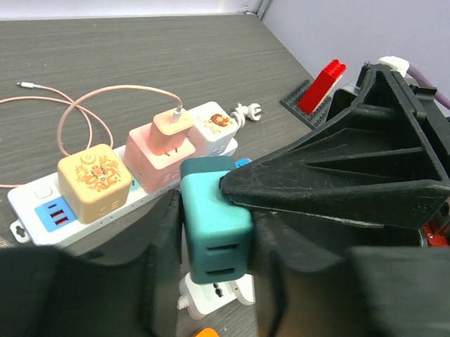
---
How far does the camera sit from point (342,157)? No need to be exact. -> It's about 12 cm away.
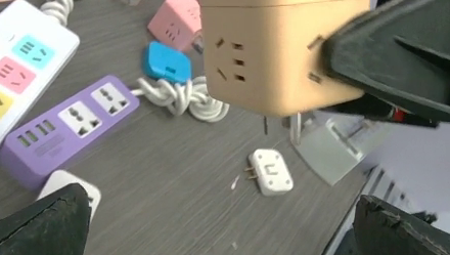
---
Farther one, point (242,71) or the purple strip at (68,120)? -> The purple strip at (68,120), by depth.
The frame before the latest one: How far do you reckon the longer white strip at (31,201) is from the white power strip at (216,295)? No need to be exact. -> The distance is about 22 cm.
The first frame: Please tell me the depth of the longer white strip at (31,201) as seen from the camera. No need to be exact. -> Estimated at 32 cm.
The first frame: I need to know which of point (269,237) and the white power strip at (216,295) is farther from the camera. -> I'd go with the white power strip at (216,295).
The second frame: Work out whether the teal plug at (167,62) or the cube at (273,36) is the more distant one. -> That would be the teal plug.
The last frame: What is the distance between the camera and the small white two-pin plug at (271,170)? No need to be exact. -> I'd estimate 60 cm.
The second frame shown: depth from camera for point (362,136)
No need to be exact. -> Roughly 66 cm.
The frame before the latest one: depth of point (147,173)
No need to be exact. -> Close to 35 cm.
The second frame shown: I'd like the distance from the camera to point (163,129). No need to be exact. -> Depth: 55 cm.
